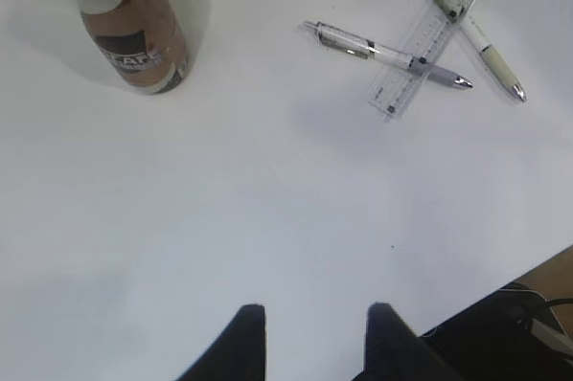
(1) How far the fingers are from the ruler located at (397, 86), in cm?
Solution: 32 cm
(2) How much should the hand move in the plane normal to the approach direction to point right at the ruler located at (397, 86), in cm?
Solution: 7 cm right / 3 cm up
